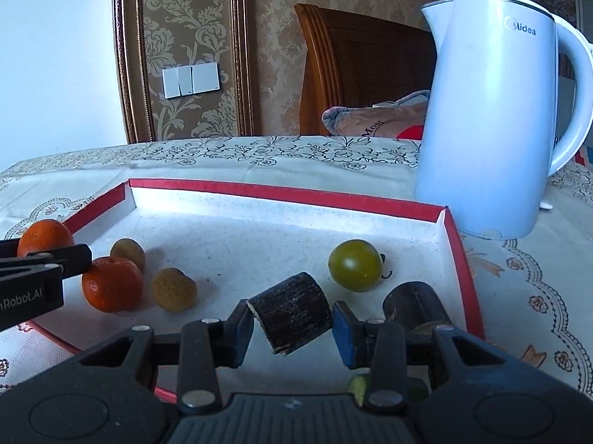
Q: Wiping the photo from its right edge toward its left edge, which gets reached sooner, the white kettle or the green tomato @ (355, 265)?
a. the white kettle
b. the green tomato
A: a. the white kettle
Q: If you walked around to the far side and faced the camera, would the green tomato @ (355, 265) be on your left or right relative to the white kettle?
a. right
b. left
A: a. right
